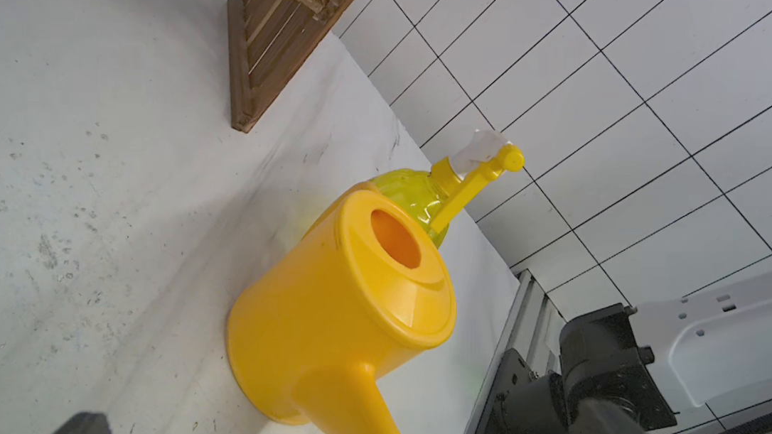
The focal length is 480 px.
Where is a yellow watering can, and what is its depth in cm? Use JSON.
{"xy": [350, 307], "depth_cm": 24.5}
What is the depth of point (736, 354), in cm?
34.3
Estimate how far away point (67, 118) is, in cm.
32.3
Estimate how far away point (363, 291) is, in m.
0.241
